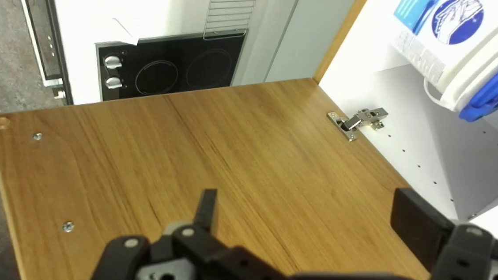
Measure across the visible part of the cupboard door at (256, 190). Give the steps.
Actual size: about 47.3 cm
Endpoints: (6, 216), (401, 176)
Size in the image = sqrt((401 - 6)^2 + (216 - 176)^2) = 397 px
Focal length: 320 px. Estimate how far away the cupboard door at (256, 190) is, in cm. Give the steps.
Distance from the camera = focal length * actual size / size in the image = 320 * 47.3 / 397 = 38.1 cm
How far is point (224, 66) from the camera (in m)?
1.270
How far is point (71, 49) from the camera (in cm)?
87.7
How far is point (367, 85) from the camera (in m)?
0.617
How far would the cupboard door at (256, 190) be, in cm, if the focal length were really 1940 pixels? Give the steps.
Distance from the camera = focal length * actual size / size in the image = 1940 * 47.3 / 397 = 231.1 cm
